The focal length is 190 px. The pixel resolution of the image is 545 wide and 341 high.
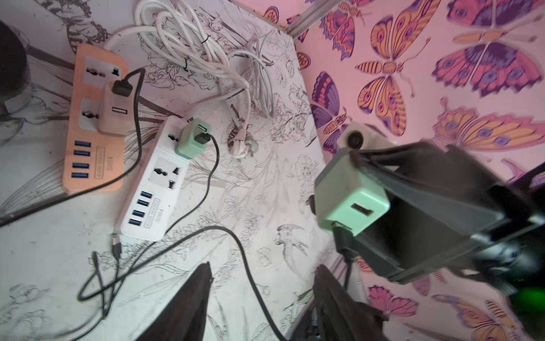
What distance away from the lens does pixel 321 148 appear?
663 mm

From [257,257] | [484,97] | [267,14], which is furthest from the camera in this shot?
[267,14]

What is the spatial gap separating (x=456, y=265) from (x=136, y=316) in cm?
32.3

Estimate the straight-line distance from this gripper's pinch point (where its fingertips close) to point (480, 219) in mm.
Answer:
124

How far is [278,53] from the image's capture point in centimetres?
58.0

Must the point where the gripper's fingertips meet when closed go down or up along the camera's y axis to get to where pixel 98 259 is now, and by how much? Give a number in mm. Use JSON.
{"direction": "down", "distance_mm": 47}

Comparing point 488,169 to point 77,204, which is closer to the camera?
point 488,169

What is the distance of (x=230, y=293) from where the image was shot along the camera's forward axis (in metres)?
0.32

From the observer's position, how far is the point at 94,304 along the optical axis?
0.680 ft

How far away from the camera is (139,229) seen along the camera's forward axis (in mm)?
223

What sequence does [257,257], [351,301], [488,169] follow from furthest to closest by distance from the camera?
1. [257,257]
2. [488,169]
3. [351,301]

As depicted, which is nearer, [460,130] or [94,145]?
[94,145]

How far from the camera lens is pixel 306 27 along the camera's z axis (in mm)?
663

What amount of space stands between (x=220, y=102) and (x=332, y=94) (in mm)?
436

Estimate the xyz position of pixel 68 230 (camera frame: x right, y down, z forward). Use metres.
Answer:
(-0.208, 0.063, 0.204)

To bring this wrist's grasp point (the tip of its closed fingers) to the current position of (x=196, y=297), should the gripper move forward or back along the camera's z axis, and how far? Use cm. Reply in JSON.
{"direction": "back", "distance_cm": 2.0}

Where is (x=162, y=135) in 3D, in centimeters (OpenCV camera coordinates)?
(-13.7, -4.1, 26.2)

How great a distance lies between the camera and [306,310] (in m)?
0.45

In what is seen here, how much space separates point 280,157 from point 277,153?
0.01 metres

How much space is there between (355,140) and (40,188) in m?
0.33

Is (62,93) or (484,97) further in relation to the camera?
(484,97)

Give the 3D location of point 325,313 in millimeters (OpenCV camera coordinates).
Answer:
(26, 58, 81)

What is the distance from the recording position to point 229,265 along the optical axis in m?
0.33

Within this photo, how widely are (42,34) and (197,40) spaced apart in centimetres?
21.5

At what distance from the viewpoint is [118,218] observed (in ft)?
0.74

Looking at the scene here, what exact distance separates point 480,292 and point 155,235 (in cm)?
78.3

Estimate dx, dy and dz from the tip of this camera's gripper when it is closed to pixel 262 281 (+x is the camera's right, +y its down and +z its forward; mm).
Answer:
(-1, 159, 280)
